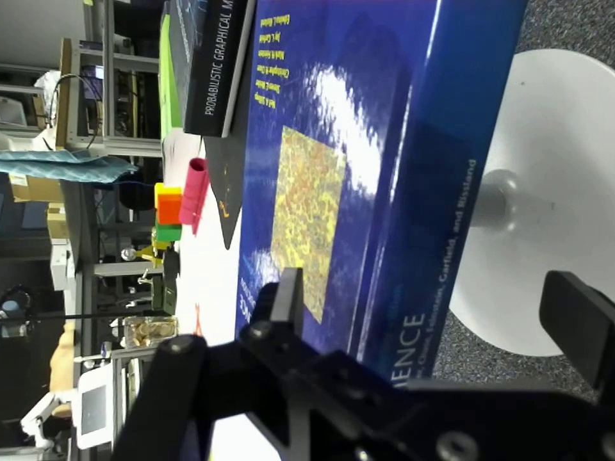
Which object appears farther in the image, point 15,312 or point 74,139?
point 15,312

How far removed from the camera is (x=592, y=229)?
0.827 metres

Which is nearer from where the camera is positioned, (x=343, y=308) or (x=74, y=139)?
(x=343, y=308)

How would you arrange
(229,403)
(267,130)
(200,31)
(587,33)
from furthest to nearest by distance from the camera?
(587,33) > (200,31) > (267,130) > (229,403)

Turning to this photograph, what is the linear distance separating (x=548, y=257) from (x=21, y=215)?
5.122 m

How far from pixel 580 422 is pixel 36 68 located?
5.213 metres

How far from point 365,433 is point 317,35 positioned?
164mm

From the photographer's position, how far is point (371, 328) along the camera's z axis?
0.512ft

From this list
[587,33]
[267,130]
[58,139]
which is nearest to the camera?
[267,130]

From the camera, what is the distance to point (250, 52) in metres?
0.421

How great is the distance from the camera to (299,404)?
9.3 centimetres

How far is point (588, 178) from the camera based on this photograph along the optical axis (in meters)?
0.833

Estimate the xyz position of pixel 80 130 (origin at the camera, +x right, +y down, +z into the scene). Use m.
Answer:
(-1.251, -0.552, 2.513)

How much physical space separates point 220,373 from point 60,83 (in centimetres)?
291.9

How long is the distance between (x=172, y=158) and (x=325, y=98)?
592 millimetres

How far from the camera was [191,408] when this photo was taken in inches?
3.48

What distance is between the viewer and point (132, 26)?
3.441m

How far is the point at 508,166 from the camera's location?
101.3 cm

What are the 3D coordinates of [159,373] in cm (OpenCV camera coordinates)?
(-3.2, 3.1, 9.8)

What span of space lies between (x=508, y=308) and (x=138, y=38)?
135.83 inches

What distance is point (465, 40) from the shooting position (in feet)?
0.408

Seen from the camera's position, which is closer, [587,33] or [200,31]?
[200,31]

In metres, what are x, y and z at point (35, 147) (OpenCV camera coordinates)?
(-1.470, -0.451, 2.481)
